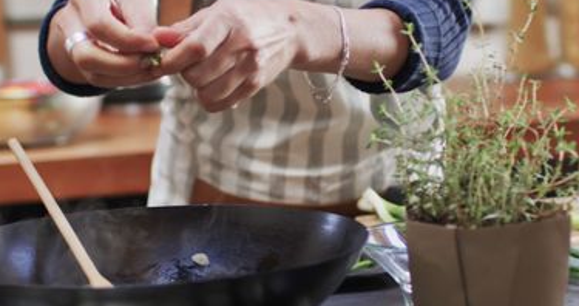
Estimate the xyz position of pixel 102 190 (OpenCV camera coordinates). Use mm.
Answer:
(-334, 68, 2055)

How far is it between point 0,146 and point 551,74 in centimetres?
140

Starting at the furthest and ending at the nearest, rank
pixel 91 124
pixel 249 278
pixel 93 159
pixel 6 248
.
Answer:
pixel 91 124, pixel 93 159, pixel 6 248, pixel 249 278

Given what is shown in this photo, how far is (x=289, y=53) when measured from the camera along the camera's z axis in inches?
41.9

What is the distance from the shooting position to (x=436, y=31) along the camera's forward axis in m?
1.19

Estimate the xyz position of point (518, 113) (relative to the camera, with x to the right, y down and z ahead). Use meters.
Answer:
(0.17, -0.03, 0.87)

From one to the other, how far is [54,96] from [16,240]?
1.24 meters

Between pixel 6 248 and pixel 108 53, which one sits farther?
pixel 108 53

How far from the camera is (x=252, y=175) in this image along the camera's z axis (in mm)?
1480

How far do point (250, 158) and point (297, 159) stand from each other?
0.06 metres

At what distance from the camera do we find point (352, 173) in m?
1.47

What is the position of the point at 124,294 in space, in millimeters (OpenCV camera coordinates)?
(-102, 87, 710)

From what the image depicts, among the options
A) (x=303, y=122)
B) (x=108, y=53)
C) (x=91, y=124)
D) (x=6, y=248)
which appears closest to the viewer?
(x=6, y=248)

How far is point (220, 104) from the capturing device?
42.5 inches

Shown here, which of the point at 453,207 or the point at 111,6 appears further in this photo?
the point at 111,6

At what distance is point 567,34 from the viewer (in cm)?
281

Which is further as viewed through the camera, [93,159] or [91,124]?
[91,124]

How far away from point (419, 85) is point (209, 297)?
0.53m

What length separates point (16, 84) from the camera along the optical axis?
2.24 metres

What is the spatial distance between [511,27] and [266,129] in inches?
59.1

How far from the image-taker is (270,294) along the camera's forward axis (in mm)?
753

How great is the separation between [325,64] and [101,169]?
100cm

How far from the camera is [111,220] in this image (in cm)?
95
